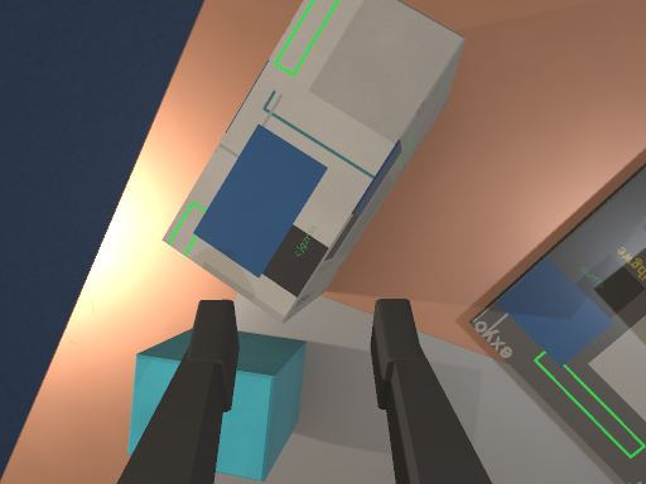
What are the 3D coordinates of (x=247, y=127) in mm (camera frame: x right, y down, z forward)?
(-29, -44, 191)

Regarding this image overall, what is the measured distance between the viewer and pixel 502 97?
26.9 cm

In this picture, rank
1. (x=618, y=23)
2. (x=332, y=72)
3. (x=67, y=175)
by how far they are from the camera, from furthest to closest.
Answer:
1. (x=67, y=175)
2. (x=618, y=23)
3. (x=332, y=72)

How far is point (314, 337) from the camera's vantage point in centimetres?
28.9

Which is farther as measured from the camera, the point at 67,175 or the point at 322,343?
the point at 67,175

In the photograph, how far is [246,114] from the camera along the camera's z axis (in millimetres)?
191

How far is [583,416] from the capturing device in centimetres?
25.5

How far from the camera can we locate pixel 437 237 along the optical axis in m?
0.276

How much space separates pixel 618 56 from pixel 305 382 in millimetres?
245

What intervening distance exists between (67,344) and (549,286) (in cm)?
29.0

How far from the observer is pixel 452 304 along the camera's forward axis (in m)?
0.276

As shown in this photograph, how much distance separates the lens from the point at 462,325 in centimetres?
27.6

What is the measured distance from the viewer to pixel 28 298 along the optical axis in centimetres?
132.7

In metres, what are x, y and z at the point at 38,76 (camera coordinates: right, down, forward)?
(-0.748, -0.436, 1.303)

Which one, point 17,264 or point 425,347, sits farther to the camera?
point 17,264

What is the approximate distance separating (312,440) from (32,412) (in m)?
0.186

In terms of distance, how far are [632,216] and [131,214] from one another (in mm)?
280
